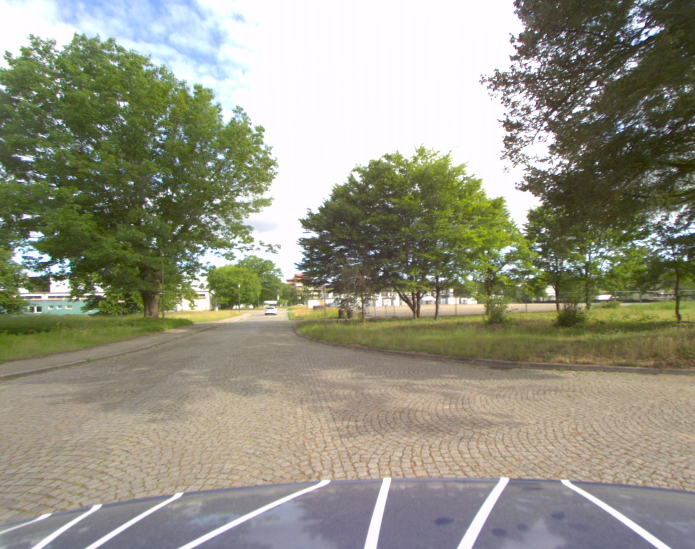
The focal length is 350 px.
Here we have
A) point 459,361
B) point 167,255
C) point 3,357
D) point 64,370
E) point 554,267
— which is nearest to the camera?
point 459,361

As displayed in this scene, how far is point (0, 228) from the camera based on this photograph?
1905 cm

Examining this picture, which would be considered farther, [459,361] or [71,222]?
[71,222]

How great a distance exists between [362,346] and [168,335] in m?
14.2

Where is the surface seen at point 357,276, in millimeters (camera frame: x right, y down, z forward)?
(694, 186, 20075)

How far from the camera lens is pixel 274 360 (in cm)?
1095

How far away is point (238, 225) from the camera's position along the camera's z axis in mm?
26812

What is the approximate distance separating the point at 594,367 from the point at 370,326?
13.0 meters

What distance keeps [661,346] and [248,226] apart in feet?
78.5

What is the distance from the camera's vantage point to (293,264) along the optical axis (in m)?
25.5

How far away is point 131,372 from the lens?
9.79 m

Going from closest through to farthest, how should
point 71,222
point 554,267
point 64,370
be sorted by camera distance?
point 64,370
point 71,222
point 554,267

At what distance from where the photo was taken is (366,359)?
35.6 ft

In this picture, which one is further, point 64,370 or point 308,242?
point 308,242

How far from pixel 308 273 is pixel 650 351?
1763cm

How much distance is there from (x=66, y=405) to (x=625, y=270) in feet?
109

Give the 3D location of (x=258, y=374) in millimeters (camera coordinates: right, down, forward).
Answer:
(-2129, 2486, 8667)

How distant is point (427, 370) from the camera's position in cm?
852

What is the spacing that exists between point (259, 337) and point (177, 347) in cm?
435

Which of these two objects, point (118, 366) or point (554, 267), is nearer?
point (118, 366)

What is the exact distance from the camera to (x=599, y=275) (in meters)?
25.3

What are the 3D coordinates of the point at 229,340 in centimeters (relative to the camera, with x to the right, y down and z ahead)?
(-546, 317, 1697)

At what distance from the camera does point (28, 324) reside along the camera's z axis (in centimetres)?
2975
